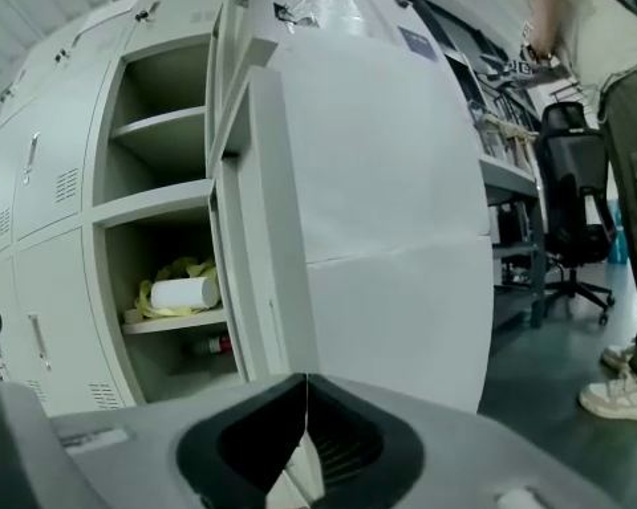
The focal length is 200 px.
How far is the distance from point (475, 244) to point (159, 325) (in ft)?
2.248

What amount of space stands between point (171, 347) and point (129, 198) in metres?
0.468

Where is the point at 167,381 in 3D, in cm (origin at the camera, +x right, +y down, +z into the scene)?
(-41.1, 34.0, 40.0)

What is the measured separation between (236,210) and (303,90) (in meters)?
0.260

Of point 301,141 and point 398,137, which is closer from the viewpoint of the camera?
point 301,141

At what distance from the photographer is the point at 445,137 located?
375mm

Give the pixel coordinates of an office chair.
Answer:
(571, 186)

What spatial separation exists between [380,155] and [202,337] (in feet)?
2.495

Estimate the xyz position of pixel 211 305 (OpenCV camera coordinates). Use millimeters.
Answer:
(-221, 103, 373)

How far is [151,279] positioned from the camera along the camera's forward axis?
0.469 m

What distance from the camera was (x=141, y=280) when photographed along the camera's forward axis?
0.410 metres

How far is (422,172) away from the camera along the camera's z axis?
348 millimetres

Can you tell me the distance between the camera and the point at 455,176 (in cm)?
37.7

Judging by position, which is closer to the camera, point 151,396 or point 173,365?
point 151,396

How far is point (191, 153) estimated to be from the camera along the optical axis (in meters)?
0.503

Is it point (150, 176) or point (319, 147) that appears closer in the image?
point (319, 147)

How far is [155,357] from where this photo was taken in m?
0.386

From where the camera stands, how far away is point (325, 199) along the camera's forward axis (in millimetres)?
290
